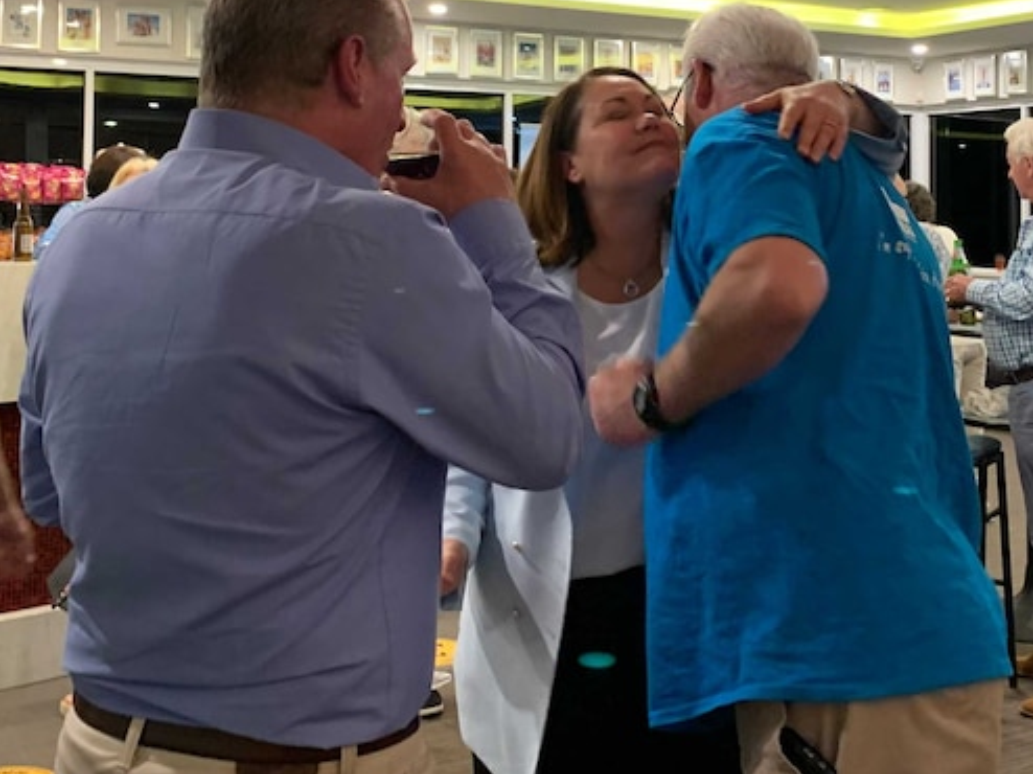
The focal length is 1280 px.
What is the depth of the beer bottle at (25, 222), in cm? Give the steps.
Opposite edges: (25, 191), (28, 260)
Actual size ≈ 23.3 cm
Size in the image = √((28 − 25)² + (260 − 191)²) = 69 px
Distance from the camera = focal length × actual size ÷ size in the image = 1280 × 23.3 ÷ 69 = 432.2 cm
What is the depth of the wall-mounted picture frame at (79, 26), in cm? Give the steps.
Opposite edges: (79, 1), (79, 53)
Actual size ≈ 29.3 cm
Size in the image = 53 − 1 = 52 px
Distance from the camera = focal length × actual size ÷ size in the image = 1280 × 29.3 ÷ 52 = 721.2 cm
